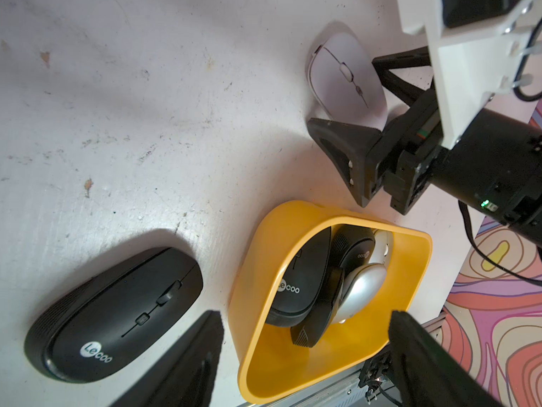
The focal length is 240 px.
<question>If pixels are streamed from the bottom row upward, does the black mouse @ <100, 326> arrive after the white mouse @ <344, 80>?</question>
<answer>no</answer>
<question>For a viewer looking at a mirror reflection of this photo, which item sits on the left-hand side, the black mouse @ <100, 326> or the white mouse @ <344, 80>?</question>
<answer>the white mouse</answer>
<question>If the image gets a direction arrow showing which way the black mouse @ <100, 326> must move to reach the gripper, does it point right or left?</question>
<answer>right</answer>
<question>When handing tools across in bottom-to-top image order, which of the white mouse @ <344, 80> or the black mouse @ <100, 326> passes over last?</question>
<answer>the white mouse</answer>
